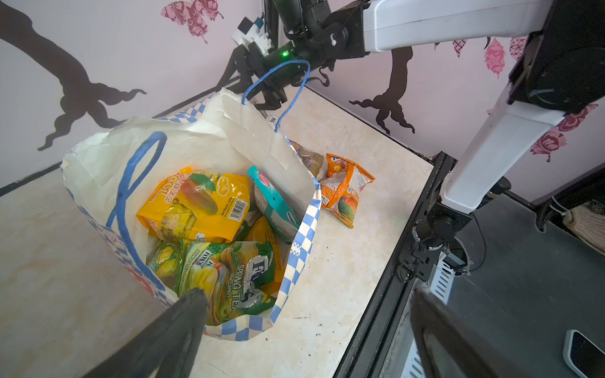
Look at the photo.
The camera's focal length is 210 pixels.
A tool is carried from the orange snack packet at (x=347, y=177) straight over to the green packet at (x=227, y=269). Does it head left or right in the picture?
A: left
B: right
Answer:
A: left
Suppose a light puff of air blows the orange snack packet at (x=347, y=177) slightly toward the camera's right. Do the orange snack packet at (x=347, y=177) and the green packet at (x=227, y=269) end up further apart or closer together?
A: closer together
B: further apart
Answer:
B: further apart
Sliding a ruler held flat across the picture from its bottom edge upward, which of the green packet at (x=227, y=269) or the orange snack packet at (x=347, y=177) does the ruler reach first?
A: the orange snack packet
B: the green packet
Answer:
B: the green packet
